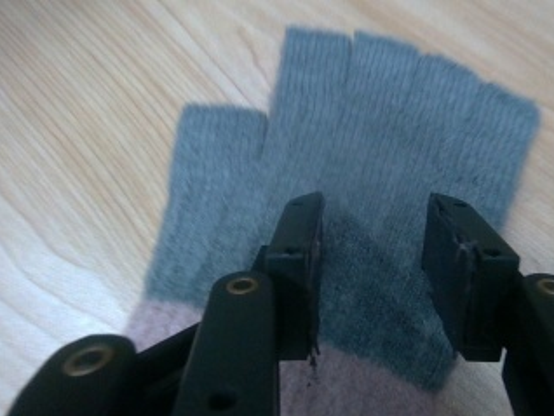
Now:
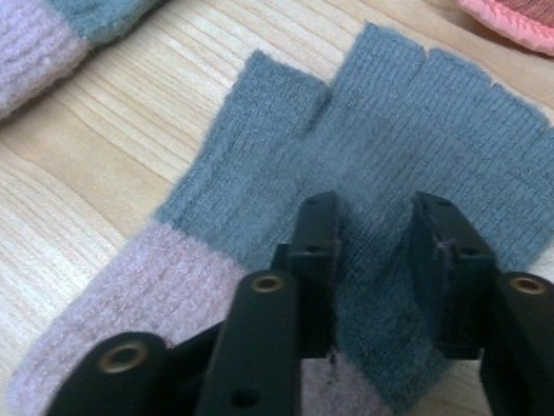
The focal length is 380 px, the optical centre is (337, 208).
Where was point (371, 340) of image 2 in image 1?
moved
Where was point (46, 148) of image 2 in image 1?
out of view
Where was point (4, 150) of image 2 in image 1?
out of view
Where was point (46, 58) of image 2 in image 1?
out of view
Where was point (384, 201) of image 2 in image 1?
moved
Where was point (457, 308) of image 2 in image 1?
on the gripper
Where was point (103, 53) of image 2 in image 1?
out of view
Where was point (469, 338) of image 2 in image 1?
on the gripper
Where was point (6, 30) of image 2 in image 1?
out of view
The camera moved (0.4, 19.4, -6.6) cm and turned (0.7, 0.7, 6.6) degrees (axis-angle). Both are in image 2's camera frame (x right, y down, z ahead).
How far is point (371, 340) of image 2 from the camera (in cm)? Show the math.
Match in image 1: it moved, so can't triangulate
Depth ≈ 9.1 cm
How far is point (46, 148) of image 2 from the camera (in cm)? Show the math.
Match in image 1: out of view, so can't triangulate
Depth ≈ 12.9 cm
